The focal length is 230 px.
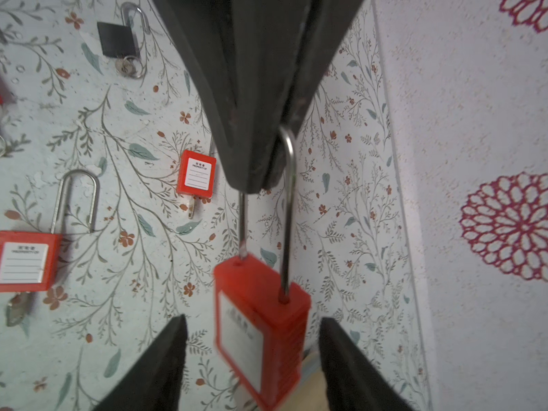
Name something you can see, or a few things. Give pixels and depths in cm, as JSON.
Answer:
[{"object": "red padlock", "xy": [261, 327], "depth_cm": 8.0}]

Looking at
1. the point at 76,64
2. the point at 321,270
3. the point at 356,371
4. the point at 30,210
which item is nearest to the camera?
the point at 356,371

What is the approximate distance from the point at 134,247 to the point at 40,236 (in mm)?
77

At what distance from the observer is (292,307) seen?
0.269 ft

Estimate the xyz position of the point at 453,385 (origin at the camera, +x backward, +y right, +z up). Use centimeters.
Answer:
(-55.8, 39.2, -37.1)

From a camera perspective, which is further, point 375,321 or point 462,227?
point 462,227

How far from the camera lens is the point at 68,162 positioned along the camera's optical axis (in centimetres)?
20.4

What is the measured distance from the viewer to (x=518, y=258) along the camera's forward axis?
0.442m

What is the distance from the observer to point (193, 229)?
0.270 meters

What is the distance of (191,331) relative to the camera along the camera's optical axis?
0.265 meters

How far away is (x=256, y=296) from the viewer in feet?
0.278

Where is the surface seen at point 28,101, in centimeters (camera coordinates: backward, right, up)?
(-18.9, -22.6, 8.9)

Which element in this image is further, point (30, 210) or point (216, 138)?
point (30, 210)

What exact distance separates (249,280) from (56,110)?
25.4 cm

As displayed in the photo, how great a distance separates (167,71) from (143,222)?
16.9cm

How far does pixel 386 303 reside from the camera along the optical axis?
48.0 centimetres

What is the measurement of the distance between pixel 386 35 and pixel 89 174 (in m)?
0.634

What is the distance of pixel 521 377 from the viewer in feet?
1.534
